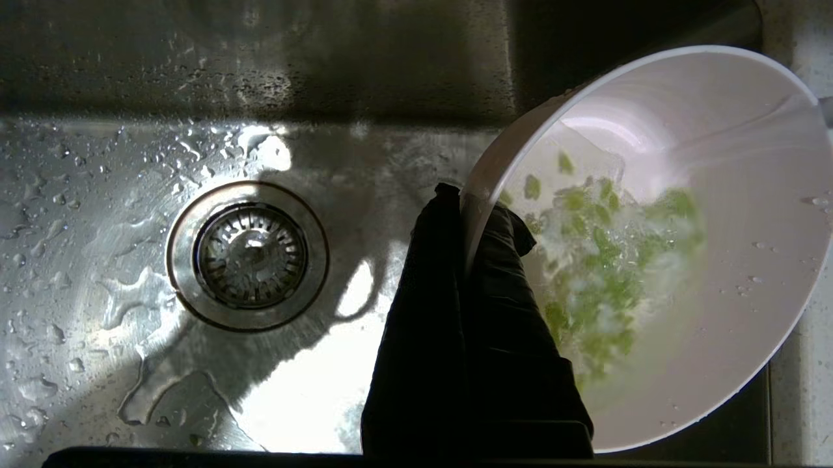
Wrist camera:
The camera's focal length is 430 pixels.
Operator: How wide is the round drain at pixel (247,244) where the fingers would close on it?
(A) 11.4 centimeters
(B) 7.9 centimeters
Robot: (A)
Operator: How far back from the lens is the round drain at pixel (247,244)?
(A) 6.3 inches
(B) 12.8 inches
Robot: (B)
